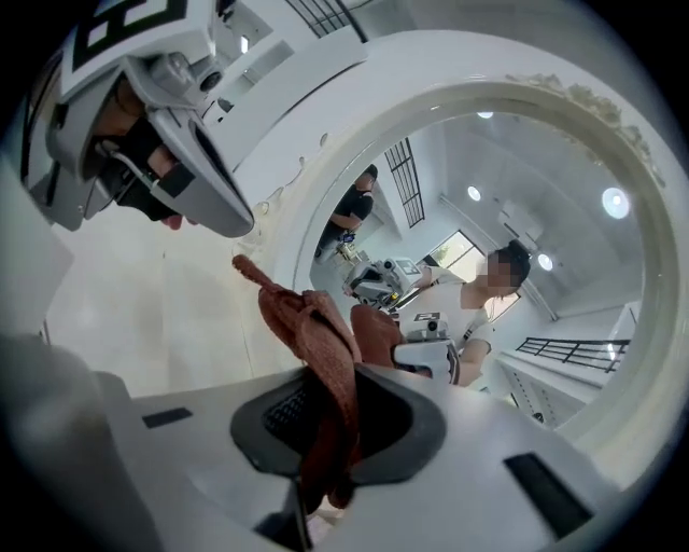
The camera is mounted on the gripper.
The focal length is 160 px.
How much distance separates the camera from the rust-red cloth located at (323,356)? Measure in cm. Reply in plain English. In this image, the depth of the rust-red cloth located at (323,356) is roughly 8.3 centimetres.
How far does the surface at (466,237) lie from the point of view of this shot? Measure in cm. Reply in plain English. The surface at (466,237) lies at roughly 544.3 centimetres from the camera.
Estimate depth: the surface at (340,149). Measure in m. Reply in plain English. The surface at (340,149) lies at roughly 0.209 metres from the camera.
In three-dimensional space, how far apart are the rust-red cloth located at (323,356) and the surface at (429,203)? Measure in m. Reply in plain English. The real-world distance between the rust-red cloth located at (323,356) and the surface at (429,203) is approximately 7.144 metres.
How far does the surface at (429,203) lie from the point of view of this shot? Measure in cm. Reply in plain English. The surface at (429,203) is at a depth of 559.5 centimetres.
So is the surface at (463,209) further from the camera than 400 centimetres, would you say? Yes
